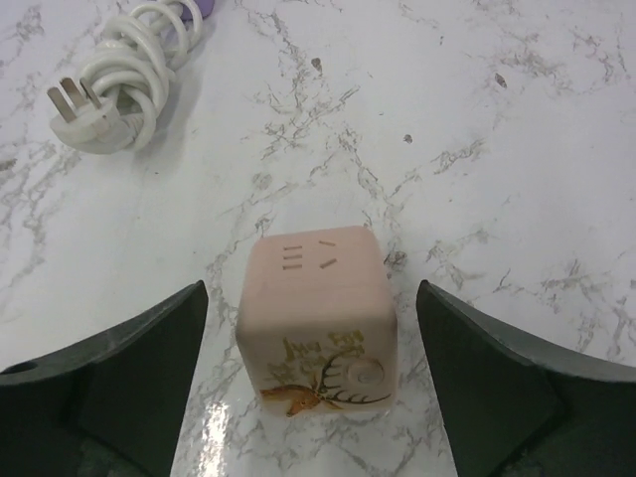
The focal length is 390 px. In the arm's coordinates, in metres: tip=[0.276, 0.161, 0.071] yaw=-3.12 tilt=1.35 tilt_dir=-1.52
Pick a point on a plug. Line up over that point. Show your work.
Plug: at (93, 128)
Where the gripper would land: (311, 293)
Offset right in the picture: about -0.115 m
Offset up in the picture: about 0.098 m
Picture right, in the arm's axes = (cos(yaw), sin(yaw)) = (cos(-3.12), sin(-3.12)) = (-1.000, -0.022)
Picture up, in the arm's axes = (-sin(yaw), cos(yaw)) = (0.022, -1.000)
Move = offset right * picture right + offset up * picture up = -0.115 * (-1.000, -0.022) + 0.098 * (0.022, -1.000) = (0.117, -0.095) m
Target = tip + move = (0.276, 0.161) + (0.117, -0.095) = (0.393, 0.066) m
Length of the move = sqrt(0.117^2 + (-0.095)^2) = 0.151 m
Lined up already (within 0.02 m)? 0.151 >= 0.02, so no
